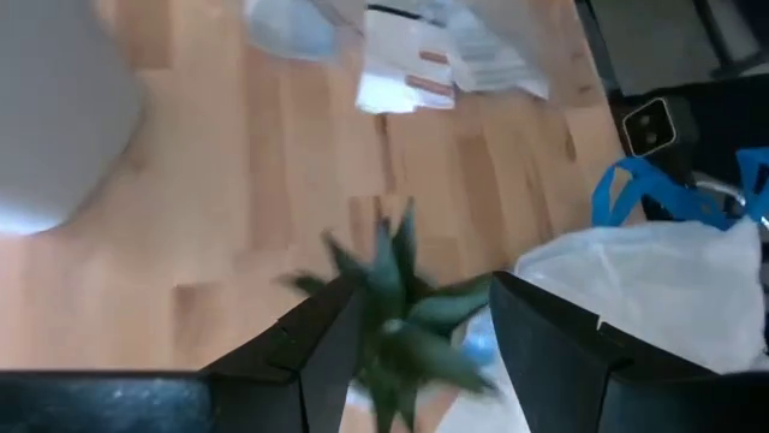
Give me the side offset to the green spikes @ <397, 307>, measured from the fingertips. I need it in centimetres. Digits only. Count right as positive.
-0.5
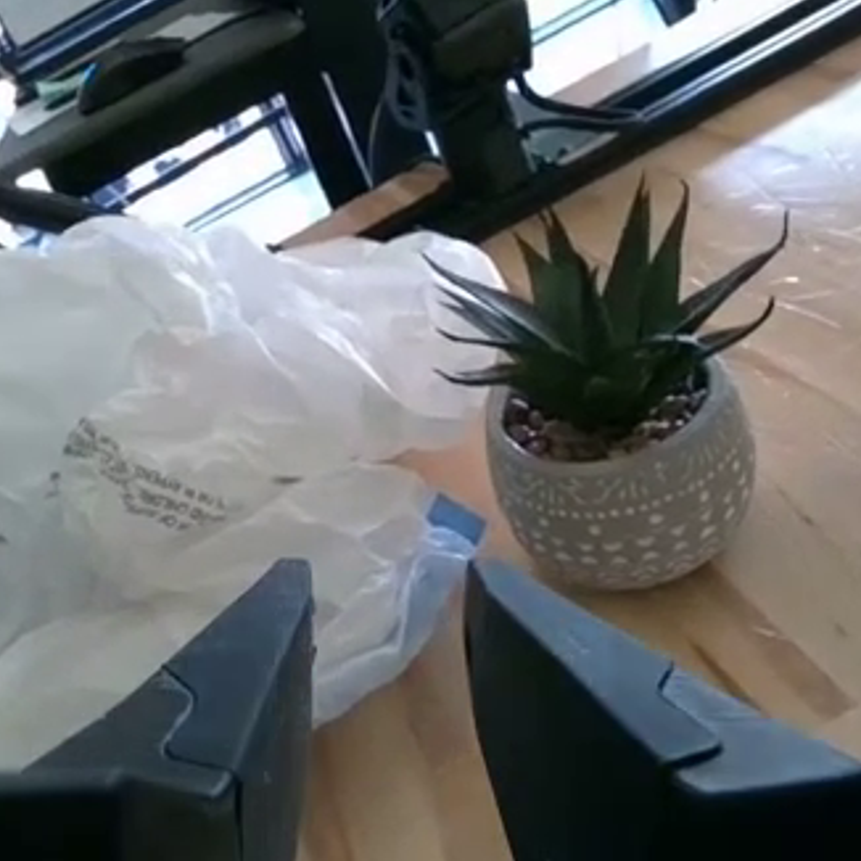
Give me the side offset to the plant @ <614, 400>, measured from the fingertips. I need it in centimetres. Digits only. Count right as positive.
8.6
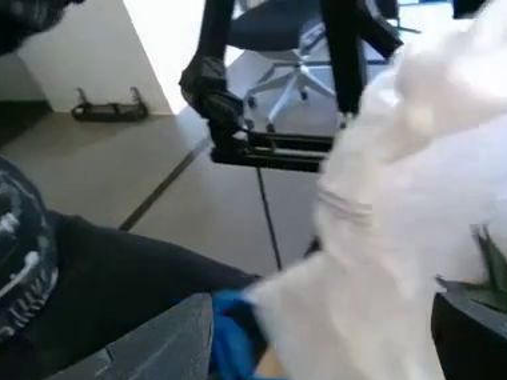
Give me the side offset to the blue strip @ <240, 360>, measured from the fingertips. I need it in centimetres. Digits only. Positive means right.
-6.0
